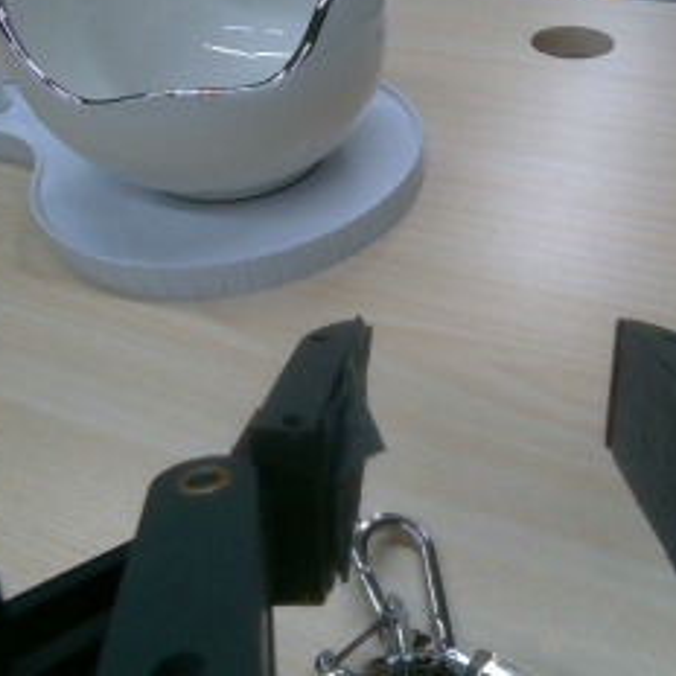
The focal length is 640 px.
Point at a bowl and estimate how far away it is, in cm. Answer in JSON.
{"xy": [123, 39], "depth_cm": 25.5}
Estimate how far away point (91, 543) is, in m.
0.168
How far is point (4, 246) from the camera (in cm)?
26.0
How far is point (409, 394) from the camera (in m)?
0.199
